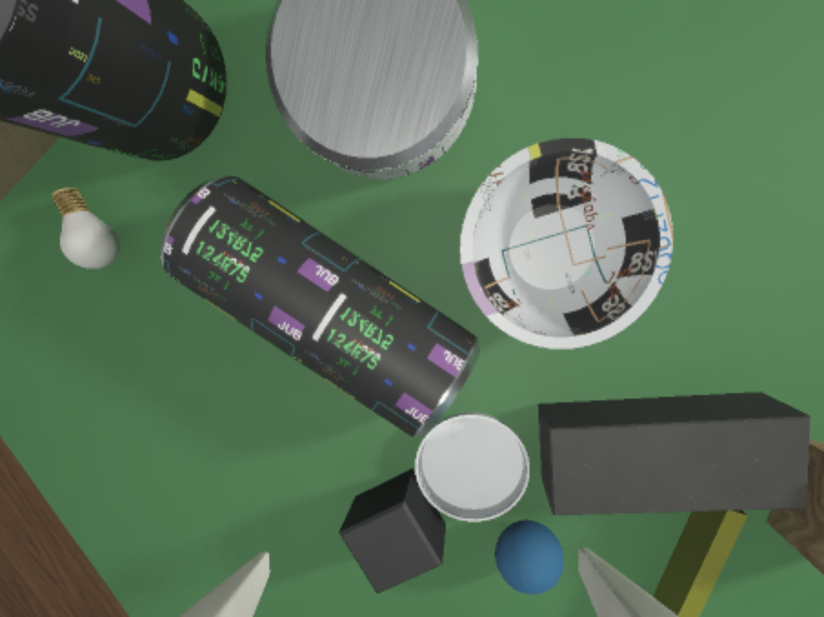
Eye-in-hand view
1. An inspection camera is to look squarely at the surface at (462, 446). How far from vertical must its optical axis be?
0 degrees
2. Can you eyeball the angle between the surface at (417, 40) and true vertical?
90 degrees
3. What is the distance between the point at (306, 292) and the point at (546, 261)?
111 mm
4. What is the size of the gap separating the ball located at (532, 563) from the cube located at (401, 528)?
26 mm
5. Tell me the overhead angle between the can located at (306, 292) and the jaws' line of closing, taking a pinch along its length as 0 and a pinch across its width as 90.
34 degrees
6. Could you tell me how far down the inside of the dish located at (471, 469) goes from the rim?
7 mm
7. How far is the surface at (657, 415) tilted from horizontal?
89 degrees
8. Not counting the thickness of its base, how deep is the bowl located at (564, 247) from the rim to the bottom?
30 mm
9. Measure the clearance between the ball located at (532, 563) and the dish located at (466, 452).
6 mm
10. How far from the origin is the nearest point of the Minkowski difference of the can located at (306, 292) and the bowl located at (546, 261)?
11 mm
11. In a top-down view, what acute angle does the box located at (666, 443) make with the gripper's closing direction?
5 degrees
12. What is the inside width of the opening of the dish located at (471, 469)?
54 mm
